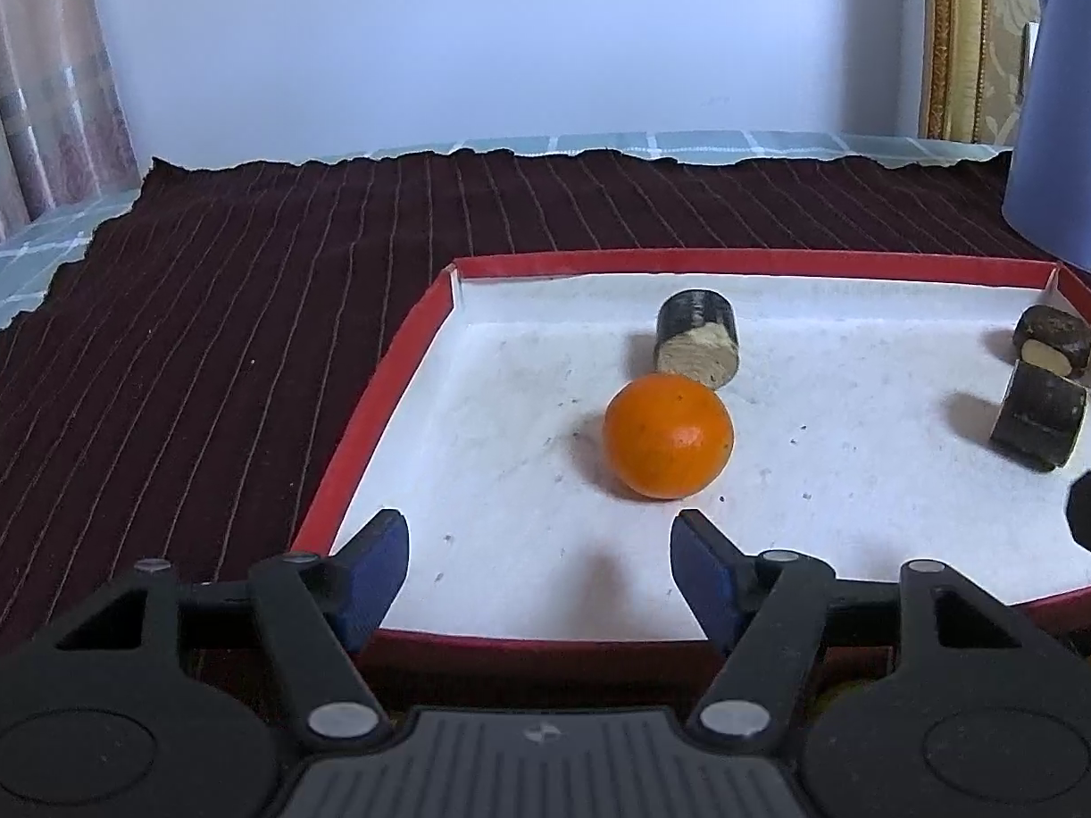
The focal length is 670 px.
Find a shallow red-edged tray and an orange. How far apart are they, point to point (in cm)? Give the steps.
Shallow red-edged tray: pixel (861, 399), depth: about 25.2 cm
Orange: pixel (669, 436), depth: about 20.5 cm
Difference across the image: about 9.2 cm
Depth difference = 25.2 - 20.5 = 4.7 cm
Straight-line distance = sqrt(difference across the image^2 + depth difference^2) = sqrt(9.2^2 + 4.7^2) = 10.3 cm
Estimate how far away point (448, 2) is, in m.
0.78
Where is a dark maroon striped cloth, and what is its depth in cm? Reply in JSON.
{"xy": [172, 403], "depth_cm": 29.1}
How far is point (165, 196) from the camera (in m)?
0.58
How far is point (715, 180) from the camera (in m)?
0.47
